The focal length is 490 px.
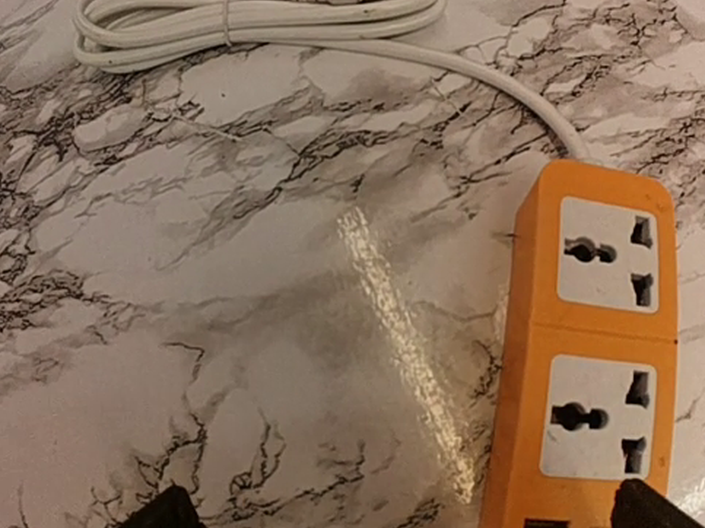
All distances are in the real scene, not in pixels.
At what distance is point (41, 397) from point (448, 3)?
0.821 ft

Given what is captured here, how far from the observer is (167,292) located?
17.7cm

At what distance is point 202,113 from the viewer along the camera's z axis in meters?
0.202

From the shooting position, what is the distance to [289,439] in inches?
6.13

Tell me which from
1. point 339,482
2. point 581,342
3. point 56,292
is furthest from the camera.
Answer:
point 56,292

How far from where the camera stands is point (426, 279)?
169mm

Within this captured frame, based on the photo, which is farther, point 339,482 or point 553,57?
point 553,57

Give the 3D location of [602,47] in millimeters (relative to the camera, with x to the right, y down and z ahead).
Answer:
(116, -103, 197)

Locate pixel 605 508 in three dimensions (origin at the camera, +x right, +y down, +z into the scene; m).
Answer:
(0.068, 0.067, 0.111)

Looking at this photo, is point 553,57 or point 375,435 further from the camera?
point 553,57

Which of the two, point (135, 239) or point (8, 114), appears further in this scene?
point (8, 114)

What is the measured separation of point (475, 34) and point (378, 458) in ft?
0.597

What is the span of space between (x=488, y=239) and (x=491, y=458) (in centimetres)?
7.6

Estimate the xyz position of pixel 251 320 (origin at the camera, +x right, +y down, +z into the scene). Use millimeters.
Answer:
(-35, 20, 170)

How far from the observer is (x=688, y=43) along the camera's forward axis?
19.6 centimetres

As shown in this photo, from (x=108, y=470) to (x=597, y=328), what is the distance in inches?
6.80

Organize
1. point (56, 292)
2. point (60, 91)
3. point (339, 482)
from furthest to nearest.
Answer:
point (60, 91) > point (56, 292) > point (339, 482)

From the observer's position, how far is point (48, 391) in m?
0.168

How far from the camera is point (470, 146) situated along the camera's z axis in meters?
0.184

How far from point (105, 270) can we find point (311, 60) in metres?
0.124

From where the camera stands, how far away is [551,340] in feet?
0.421

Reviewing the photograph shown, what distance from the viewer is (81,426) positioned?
0.163m

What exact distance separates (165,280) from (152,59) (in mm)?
106
